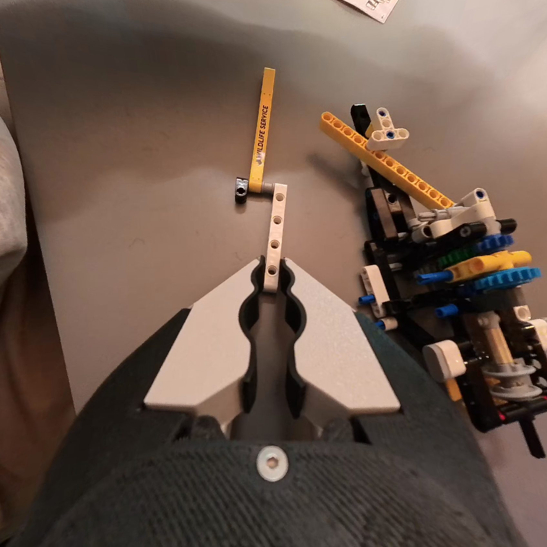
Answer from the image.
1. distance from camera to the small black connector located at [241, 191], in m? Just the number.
0.17
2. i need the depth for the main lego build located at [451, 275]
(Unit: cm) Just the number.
13
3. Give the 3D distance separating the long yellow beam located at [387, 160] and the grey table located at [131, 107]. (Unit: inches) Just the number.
7
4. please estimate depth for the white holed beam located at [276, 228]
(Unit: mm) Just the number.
159
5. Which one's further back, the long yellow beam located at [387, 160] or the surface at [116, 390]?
long yellow beam located at [387, 160]
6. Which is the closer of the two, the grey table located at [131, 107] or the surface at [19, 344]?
surface at [19, 344]
